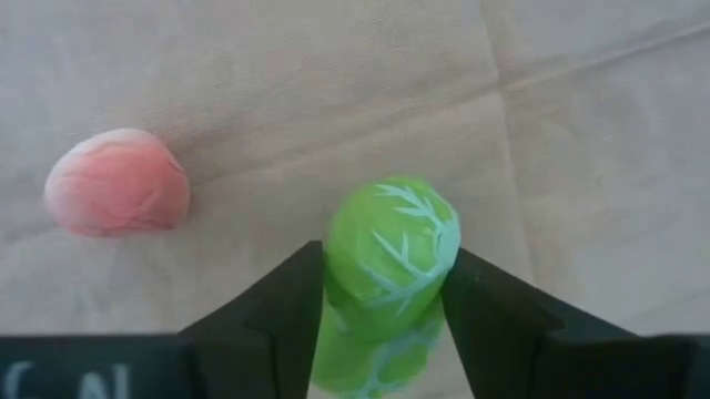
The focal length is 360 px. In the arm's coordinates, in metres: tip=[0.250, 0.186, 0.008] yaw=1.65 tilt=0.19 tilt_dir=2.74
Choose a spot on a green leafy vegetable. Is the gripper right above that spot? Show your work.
Green leafy vegetable: at (389, 261)
Spot straight below the gripper: (389, 260)
Gap right in the picture ≈ -0.003 m
Gap up in the picture ≈ 0.007 m
Picture right, in the arm's axes = (cos(yaw), sin(yaw)) = (cos(1.65), sin(1.65)) = (-0.079, 0.997)
Picture up, in the arm's axes = (-sin(yaw), cos(yaw)) = (-0.997, -0.079)
Move = gap right * picture right + gap up * picture up = -0.003 * (-0.079, 0.997) + 0.007 * (-0.997, -0.079) = (-0.007, -0.004) m
Goal = tip + move = (0.250, 0.186) + (-0.007, -0.004) = (0.243, 0.182) m
Length of the move = sqrt((-0.007)^2 + (-0.004)^2) = 0.008 m
Lined up (within 0.02 m)? 0.008 < 0.02, so yes
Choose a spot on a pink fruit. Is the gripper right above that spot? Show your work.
Pink fruit: at (117, 182)
Spot straight below the gripper: (389, 260)
Gap right in the picture ≈ -0.070 m
Gap up in the picture ≈ 0.027 m
Picture right, in the arm's axes = (cos(yaw), sin(yaw)) = (cos(1.65), sin(1.65)) = (-0.079, 0.997)
Picture up, in the arm's axes = (-sin(yaw), cos(yaw)) = (-0.997, -0.079)
Move = gap right * picture right + gap up * picture up = -0.070 * (-0.079, 0.997) + 0.027 * (-0.997, -0.079) = (-0.021, -0.072) m
Goal = tip + move = (0.250, 0.186) + (-0.021, -0.072) = (0.229, 0.114) m
Length of the move = sqrt((-0.021)^2 + (-0.072)^2) = 0.075 m
Lined up (within 0.02 m)? 0.075 >= 0.02, so no
